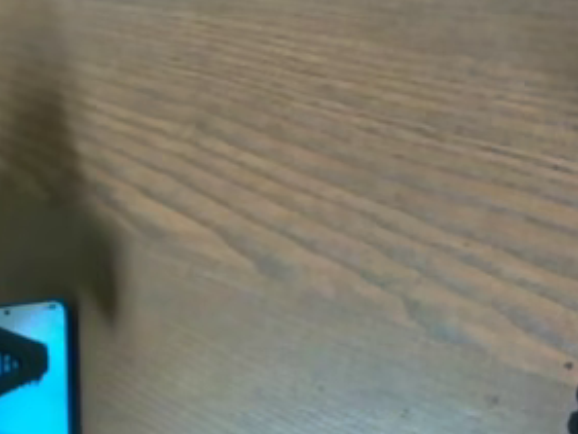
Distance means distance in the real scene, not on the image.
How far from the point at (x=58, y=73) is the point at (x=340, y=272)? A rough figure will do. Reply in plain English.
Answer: I get 0.25 m.
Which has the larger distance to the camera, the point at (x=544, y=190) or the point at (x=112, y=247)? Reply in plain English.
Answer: That's the point at (x=112, y=247).
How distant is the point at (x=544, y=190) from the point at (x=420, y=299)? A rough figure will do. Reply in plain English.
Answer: Best guess: 0.07 m.
